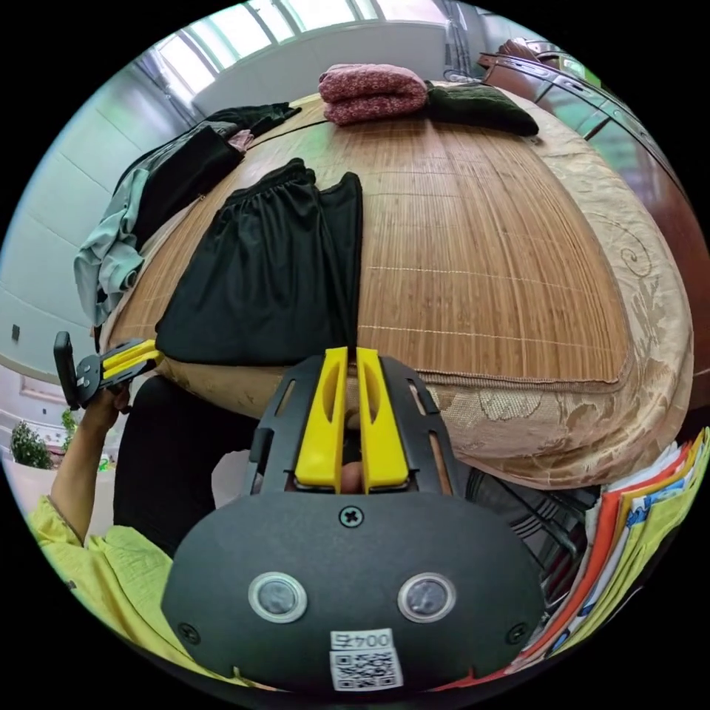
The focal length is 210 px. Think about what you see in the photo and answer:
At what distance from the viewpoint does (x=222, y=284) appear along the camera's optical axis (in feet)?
1.00

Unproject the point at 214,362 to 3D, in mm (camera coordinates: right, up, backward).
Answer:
(-212, -5, -267)

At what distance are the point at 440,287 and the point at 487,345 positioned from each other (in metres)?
0.09

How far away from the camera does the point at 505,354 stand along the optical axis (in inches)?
8.01

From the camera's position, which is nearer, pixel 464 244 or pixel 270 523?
pixel 270 523

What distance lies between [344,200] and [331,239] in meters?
0.09

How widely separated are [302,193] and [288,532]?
0.45 meters

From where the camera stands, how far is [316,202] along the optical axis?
301 mm

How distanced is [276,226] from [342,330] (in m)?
0.23

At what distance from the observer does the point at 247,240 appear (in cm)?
30.2

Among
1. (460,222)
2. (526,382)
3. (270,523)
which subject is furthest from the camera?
(460,222)

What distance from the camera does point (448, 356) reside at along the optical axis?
0.22m

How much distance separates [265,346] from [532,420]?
344mm

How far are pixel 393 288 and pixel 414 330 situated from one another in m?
0.06

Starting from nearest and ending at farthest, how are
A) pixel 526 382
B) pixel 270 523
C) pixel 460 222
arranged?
pixel 270 523 → pixel 526 382 → pixel 460 222

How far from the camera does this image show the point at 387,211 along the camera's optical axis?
0.952 feet

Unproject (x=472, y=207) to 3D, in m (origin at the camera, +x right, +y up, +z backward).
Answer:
(0.201, 0.258, -0.262)

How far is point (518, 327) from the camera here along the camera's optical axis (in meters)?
0.20

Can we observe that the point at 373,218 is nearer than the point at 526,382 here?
No

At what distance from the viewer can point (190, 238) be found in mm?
452

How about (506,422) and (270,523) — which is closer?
(270,523)

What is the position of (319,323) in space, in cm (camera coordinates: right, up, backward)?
(-4.3, 4.2, -24.4)

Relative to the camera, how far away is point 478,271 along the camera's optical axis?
234 mm
